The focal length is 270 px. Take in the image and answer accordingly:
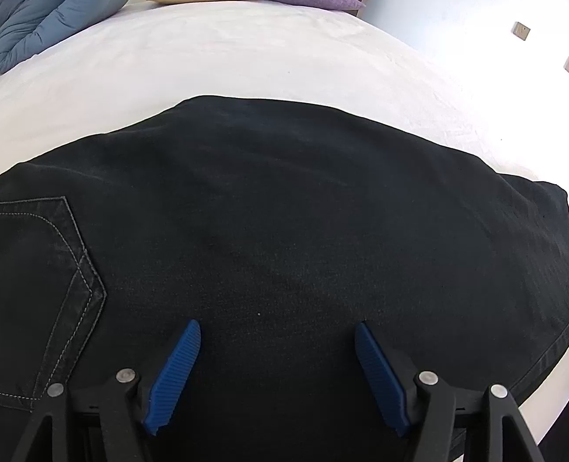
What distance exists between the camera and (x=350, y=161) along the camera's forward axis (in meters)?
0.168

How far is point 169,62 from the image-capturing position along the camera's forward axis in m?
0.297

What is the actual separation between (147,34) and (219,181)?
1.543ft

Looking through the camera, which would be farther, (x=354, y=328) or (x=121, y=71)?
(x=121, y=71)

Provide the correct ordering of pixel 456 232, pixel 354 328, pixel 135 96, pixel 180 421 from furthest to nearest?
pixel 135 96, pixel 456 232, pixel 354 328, pixel 180 421

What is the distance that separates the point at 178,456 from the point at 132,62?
44.8cm

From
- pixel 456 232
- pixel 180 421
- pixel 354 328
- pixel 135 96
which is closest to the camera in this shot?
pixel 180 421

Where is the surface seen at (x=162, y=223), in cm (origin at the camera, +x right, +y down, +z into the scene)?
(-6.3, -0.5, 12.9)

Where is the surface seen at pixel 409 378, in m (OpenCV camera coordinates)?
(0.038, 0.043, 0.065)

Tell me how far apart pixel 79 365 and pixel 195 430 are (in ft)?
0.205

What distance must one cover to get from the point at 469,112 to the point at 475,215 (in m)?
0.337

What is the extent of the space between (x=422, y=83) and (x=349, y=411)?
49.4cm

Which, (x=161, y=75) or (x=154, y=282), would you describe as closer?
(x=154, y=282)

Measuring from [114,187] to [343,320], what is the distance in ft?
0.481

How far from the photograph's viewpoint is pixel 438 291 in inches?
5.18

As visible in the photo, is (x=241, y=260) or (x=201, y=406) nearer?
(x=201, y=406)

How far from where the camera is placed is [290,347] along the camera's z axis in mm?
107

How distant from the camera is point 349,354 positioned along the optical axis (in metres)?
0.108

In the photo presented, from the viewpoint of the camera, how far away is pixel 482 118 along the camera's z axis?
0.366 m

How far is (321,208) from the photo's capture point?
0.145 meters

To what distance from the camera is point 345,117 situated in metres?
0.195

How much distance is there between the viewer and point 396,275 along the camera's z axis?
0.433ft

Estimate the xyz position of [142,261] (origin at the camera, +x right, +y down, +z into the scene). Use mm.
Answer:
(-69, 14, 117)
